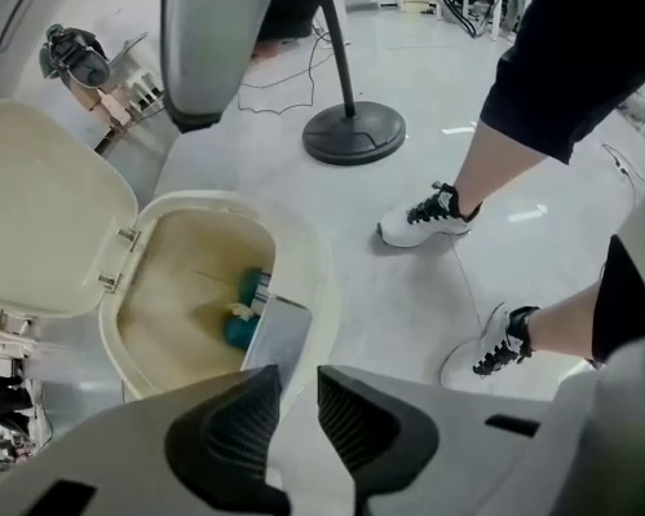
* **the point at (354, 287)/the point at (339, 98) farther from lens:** point at (339, 98)
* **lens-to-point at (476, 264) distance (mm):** 390
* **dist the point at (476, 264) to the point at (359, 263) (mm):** 268
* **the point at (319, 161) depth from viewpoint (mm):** 587
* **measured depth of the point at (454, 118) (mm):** 590
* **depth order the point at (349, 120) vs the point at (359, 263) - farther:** point at (349, 120)
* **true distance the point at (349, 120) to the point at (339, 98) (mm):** 290
